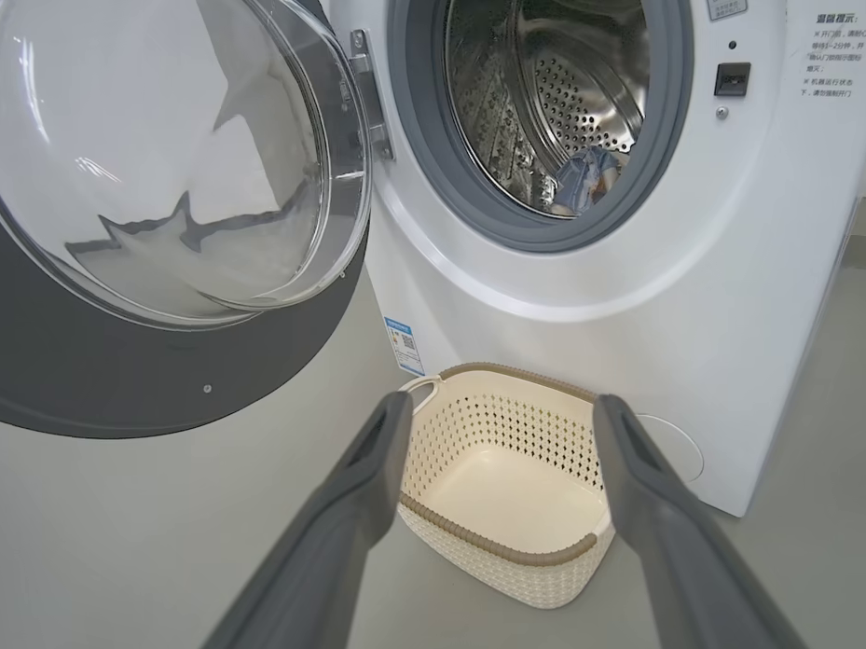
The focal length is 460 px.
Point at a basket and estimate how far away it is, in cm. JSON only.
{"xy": [503, 505], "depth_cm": 54.8}
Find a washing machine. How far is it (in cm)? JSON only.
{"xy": [574, 158], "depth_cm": 56.3}
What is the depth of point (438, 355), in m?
0.67
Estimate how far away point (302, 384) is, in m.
0.80
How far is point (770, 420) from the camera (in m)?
0.40
